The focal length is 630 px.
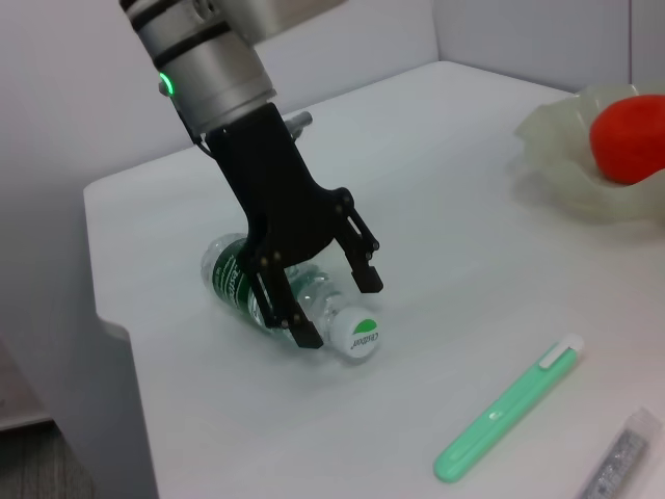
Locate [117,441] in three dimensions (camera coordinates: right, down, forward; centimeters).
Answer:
(-39.2, 33.7, 112.5)

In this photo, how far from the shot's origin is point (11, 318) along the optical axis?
3.173 feet

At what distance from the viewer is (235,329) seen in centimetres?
50.8

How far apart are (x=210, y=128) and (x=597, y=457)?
0.918 feet

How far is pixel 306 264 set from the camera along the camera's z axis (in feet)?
1.514

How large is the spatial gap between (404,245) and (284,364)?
0.168 meters

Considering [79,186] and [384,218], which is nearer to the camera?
[384,218]

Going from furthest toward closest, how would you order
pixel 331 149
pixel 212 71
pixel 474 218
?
pixel 331 149 > pixel 474 218 > pixel 212 71

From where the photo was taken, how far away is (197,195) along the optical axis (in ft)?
2.537

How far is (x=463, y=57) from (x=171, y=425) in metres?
0.765

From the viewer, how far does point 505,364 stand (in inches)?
15.93

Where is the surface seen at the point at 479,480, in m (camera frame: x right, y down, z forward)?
(0.074, 0.121, 0.335)

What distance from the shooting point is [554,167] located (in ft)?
1.685

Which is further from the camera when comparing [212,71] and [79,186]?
[79,186]

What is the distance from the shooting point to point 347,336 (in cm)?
41.8

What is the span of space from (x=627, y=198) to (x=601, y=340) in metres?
0.141

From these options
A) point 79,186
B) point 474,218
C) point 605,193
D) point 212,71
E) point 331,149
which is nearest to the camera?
point 212,71

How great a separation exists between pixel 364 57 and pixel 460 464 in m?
0.793

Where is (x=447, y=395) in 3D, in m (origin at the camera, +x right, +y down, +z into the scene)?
(0.067, 0.090, 0.393)

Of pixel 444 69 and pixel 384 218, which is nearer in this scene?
pixel 384 218

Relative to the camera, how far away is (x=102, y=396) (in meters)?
1.076

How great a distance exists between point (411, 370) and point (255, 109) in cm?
19.6

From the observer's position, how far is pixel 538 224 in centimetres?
54.1
